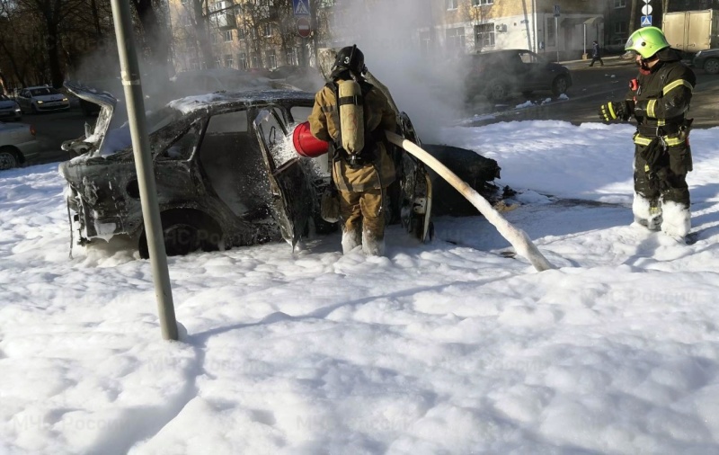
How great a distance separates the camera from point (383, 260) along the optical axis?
16.2 ft

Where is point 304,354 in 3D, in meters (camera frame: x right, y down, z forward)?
(-0.28, 0.65, 3.22)

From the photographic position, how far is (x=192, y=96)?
234 inches

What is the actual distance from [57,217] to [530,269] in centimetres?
573

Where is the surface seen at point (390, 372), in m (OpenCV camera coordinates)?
(0.15, 0.69, 3.00)

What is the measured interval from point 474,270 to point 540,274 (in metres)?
0.61

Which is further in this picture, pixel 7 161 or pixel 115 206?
pixel 7 161

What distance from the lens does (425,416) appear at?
2.61m

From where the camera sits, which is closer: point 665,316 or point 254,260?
point 665,316

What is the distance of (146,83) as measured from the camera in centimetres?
1108

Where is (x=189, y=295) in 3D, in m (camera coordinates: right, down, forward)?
(-1.16, 0.46, 4.32)

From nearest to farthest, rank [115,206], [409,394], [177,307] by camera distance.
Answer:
1. [409,394]
2. [177,307]
3. [115,206]

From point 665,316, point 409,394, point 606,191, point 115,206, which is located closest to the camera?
point 409,394

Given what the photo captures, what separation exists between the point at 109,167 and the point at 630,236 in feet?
15.0

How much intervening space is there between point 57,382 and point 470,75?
17452 millimetres

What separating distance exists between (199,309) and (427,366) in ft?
5.29

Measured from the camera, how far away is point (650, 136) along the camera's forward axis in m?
5.54

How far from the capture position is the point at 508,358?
305cm

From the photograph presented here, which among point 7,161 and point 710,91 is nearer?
point 7,161

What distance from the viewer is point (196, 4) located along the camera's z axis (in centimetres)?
1727

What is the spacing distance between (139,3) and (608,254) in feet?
43.1

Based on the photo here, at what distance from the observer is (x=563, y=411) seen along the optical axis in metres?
2.54

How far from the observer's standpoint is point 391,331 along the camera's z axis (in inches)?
136
